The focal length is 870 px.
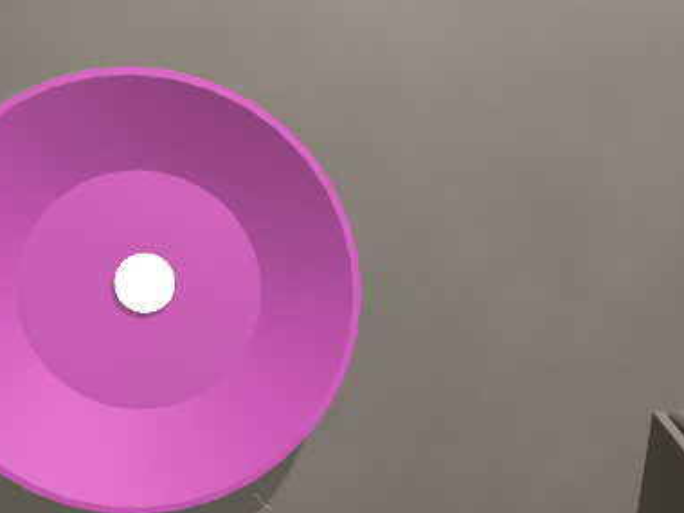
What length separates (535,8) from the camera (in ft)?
1.210

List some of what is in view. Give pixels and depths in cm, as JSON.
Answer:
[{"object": "plate", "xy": [62, 324], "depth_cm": 34.4}, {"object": "coin", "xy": [144, 283], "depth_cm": 34.6}]

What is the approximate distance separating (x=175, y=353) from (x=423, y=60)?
0.516 feet

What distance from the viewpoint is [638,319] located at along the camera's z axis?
39.2cm

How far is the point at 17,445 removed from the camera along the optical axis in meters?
0.331

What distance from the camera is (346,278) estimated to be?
0.343 metres

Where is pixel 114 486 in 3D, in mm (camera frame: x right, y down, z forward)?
(-91, 92, 338)

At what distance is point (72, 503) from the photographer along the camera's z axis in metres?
0.332

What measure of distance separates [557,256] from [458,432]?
88 millimetres

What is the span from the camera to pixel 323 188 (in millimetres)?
337

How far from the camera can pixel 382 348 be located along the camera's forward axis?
37.3 centimetres

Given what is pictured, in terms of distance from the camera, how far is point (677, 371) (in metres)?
0.399

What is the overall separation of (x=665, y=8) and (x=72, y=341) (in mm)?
282

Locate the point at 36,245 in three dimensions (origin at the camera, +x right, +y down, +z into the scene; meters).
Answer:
(-0.120, -0.004, 0.339)
